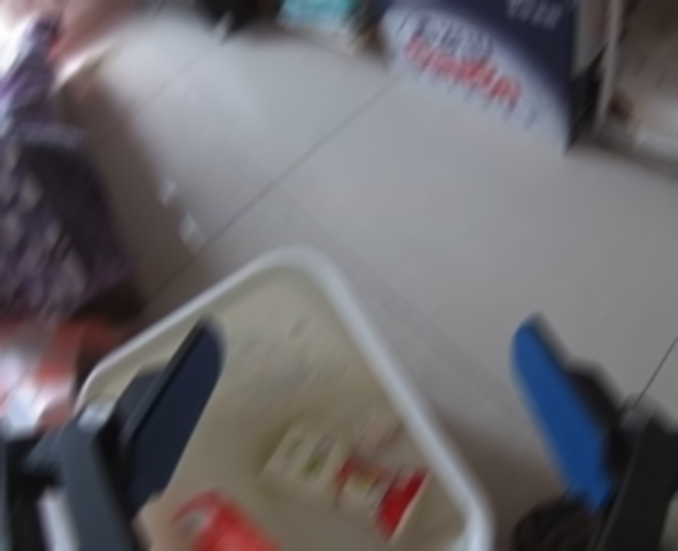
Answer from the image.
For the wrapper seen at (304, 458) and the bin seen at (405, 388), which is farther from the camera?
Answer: the wrapper
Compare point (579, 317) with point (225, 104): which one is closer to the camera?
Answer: point (579, 317)
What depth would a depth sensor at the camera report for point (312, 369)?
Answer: 38.1cm
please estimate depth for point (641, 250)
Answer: 42.6cm
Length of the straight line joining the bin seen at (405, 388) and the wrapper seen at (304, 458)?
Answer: 27.2cm
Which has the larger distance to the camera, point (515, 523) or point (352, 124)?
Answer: point (352, 124)
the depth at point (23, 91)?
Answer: 53.0cm
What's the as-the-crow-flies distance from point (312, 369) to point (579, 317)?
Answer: 29.7cm
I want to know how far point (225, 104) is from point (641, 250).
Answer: 81.0cm
